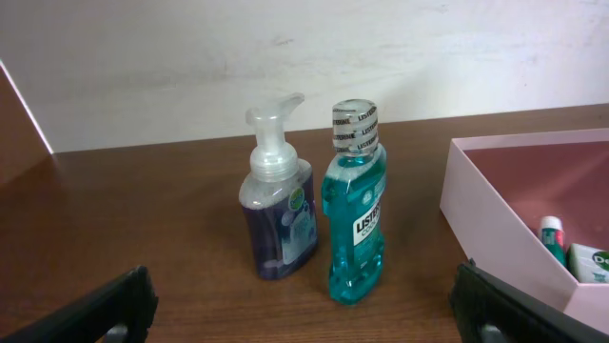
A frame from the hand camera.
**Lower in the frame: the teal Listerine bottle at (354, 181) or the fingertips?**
the fingertips

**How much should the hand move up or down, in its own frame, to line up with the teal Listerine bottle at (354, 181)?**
0.026 meters down

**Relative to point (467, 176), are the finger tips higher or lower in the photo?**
lower

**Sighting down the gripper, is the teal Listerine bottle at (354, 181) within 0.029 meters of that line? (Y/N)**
N

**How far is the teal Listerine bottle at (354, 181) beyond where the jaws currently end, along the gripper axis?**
around 0.116 meters

